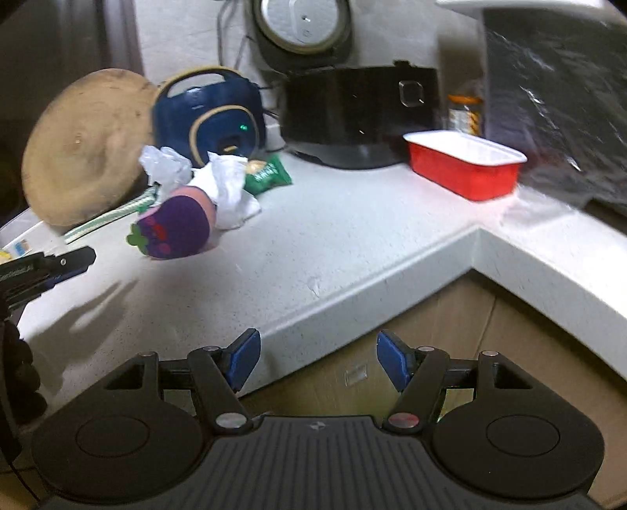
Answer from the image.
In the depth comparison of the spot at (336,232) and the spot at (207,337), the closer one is the spot at (207,337).
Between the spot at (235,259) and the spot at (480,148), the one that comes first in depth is the spot at (235,259).
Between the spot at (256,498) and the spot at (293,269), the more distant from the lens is the spot at (293,269).
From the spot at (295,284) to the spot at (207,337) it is 0.082 m.
